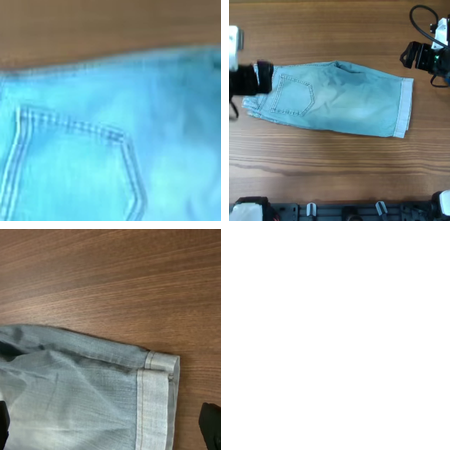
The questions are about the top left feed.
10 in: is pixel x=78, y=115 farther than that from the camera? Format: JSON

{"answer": true}

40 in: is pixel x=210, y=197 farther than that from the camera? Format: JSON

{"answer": false}

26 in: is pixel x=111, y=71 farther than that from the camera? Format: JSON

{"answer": false}

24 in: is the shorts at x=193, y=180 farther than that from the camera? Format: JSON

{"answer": false}

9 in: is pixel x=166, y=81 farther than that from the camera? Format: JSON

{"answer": true}

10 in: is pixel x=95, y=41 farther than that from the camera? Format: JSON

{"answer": true}

